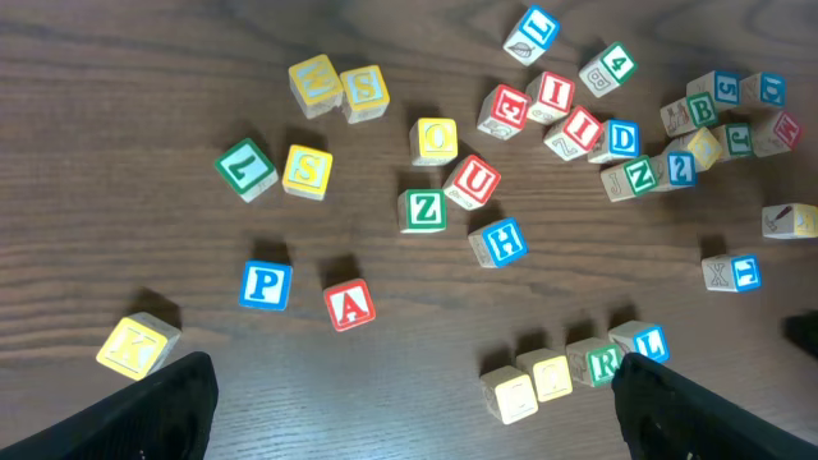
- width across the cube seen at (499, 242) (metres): 0.040
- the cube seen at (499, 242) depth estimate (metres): 0.320
